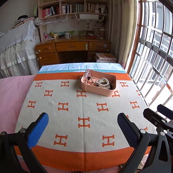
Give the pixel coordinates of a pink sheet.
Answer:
[1,101]

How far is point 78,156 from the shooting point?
0.197 metres

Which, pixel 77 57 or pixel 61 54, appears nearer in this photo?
pixel 61 54

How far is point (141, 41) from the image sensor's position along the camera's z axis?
2.368 ft

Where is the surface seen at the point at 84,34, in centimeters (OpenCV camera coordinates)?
(-3.8, -106.5, 141.2)

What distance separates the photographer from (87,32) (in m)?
1.390

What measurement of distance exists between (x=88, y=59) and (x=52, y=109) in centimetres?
109.1

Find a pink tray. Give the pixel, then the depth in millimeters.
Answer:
[100,92], 388 millimeters

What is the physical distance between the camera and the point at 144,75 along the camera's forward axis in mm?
845

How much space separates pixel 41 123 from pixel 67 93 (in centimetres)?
32.3

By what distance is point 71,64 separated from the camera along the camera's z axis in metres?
0.624

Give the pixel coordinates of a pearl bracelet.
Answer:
(102, 81)

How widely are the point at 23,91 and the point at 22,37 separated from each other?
3.499ft

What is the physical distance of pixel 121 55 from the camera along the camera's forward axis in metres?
0.815

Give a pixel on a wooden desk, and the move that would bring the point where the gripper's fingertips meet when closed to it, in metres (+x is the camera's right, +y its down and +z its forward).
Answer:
(73, 48), offset (-0.182, -0.617, 0.990)

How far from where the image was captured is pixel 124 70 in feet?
1.908

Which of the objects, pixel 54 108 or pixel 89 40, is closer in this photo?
pixel 54 108

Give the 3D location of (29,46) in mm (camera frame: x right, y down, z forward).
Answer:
(-916, -673, 992)

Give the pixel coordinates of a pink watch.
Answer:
(87,76)

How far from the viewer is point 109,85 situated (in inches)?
17.05

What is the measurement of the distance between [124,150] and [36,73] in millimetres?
1577
